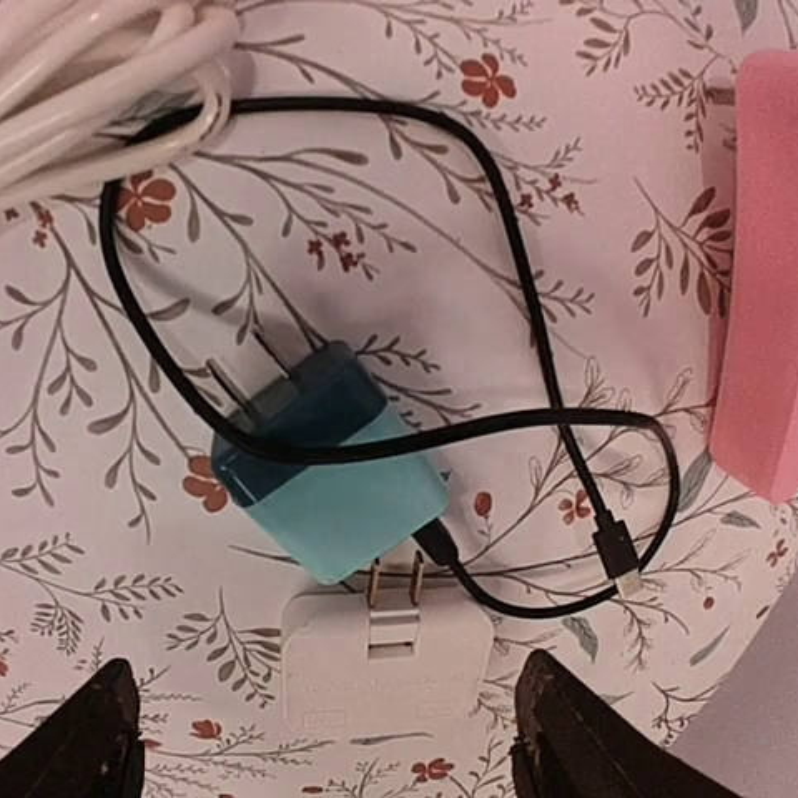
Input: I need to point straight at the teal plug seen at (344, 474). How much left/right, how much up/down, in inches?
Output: right: 0.2; up: 0.7
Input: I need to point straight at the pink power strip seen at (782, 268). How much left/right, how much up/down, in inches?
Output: right: 4.7; up: 2.8
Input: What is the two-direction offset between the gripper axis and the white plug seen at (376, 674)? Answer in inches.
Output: right: 0.6; down: 2.2
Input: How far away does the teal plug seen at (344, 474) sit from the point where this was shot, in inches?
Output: 5.0
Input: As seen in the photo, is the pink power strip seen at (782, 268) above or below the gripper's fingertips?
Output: above
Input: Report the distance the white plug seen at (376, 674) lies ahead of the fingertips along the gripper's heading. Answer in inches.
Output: 1.8
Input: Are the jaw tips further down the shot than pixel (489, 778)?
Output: no
